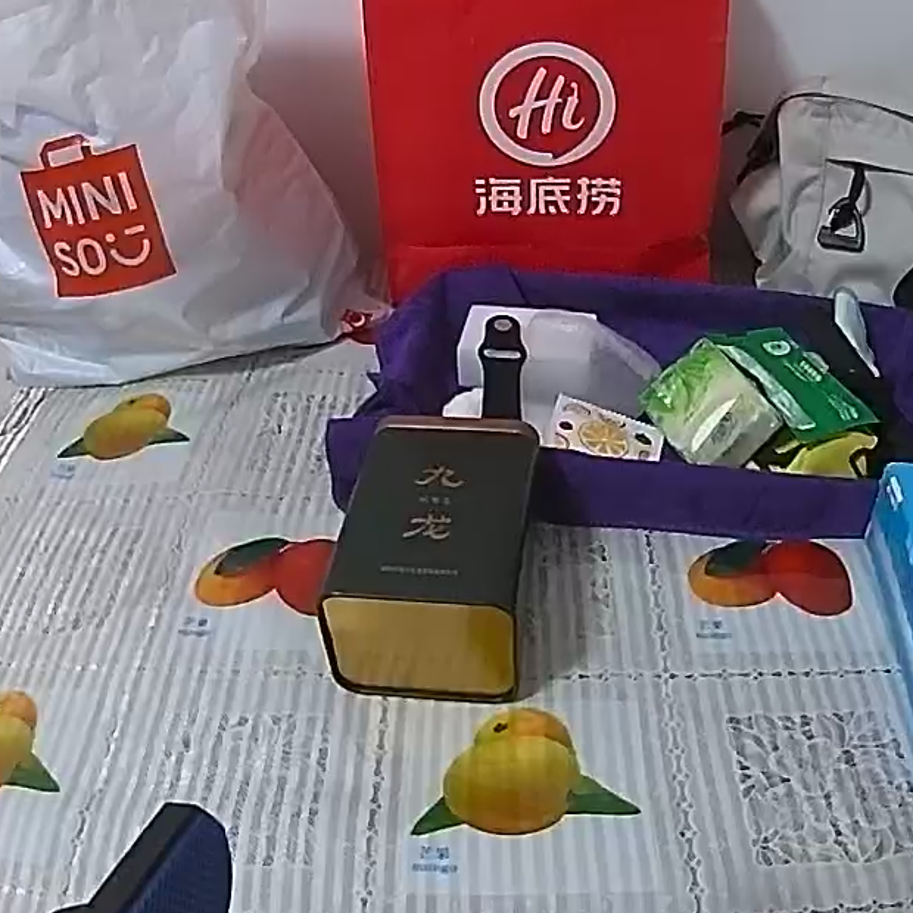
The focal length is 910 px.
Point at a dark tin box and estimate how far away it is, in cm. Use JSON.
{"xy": [430, 575], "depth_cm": 35.3}
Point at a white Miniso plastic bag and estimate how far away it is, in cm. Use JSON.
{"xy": [121, 162], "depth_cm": 42.5}
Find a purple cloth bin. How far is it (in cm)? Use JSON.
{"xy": [739, 501], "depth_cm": 45.5}
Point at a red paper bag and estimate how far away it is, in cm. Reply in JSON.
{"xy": [548, 103], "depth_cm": 51.9}
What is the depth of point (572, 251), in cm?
59.2
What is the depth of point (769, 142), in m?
0.631
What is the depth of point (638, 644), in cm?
41.4
